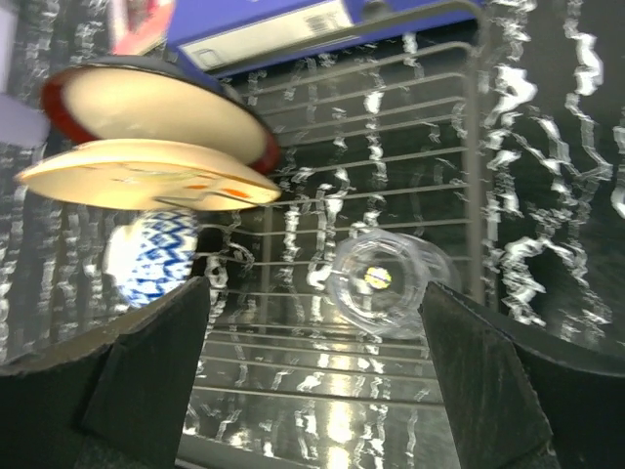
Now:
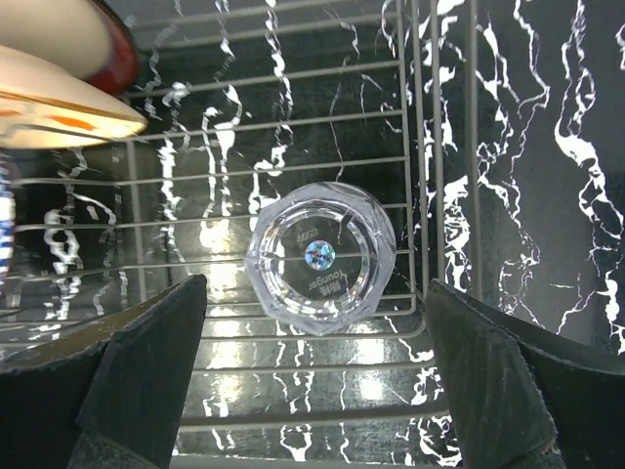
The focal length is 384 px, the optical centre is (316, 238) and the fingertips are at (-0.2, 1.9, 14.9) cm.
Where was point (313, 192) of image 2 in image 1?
[377, 234]
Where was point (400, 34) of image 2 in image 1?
[470, 128]
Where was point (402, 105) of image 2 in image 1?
[470, 180]
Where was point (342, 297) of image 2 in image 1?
[392, 309]
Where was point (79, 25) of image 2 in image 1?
[248, 134]
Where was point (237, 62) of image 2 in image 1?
[346, 152]
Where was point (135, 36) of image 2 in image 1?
[279, 138]
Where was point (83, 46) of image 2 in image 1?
[249, 145]
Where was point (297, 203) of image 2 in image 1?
[364, 241]
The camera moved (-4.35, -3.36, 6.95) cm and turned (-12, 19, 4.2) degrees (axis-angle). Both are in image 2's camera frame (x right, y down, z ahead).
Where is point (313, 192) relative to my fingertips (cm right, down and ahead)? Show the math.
In image 1: (377, 234)
Lens distortion: small
With the camera's turn undone = (377, 234) rotated by (12, -19, -4.2) degrees = (244, 152)
Shift in x = 244 - 313 = -69 px
Pixels from centre = 244 - 316 = -72 px
Depth = (focal length * move right - pixels from centre * move ahead) / shift = (384 * (-4.35) - (-72) * 6.95) / (-69) = (-1670.4 - (-500.4)) / (-69) = -1170 / (-69) = 17.0 cm
Right of the camera = (x - centre x) * depth / focal length = (313 - 316) * 17.0 / 384 = -0.1 cm
Down from the camera = (y - centre y) * depth / focal length = (192 - 238) * 17.0 / 384 = -2.0 cm
Offset = (right, down, depth) - fingertips = (-0.1, -2.0, 17.0) - (-0.2, 1.9, 14.9) = (0.1, -3.9, 2.1) cm
Is that point where the fingertips would close? no
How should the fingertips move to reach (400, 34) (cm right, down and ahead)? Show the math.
In image 1: (470, 128)
Lens distortion: small
With the camera's turn undone = (470, 128) rotated by (12, -19, -4.2) degrees = (330, 38)
Shift in x = 330 - 400 = -70 px
Pixels from centre = 330 - 316 = 14 px
Depth = (focal length * move right - pixels from centre * move ahead) / shift = (384 * (-4.35) - 14 * 6.95) / (-70) = (-1670.4 - 97.3) / (-70) = -1767.7 / (-70) = 25.3 cm
Right of the camera ~ 5.6 cm
Down from the camera ~ -13.6 cm
Offset = (right, down, depth) - fingertips = (5.6, -13.6, 25.3) - (-0.2, 1.9, 14.9) = (5.8, -15.5, 10.4) cm
Is that point where the fingertips would close? no
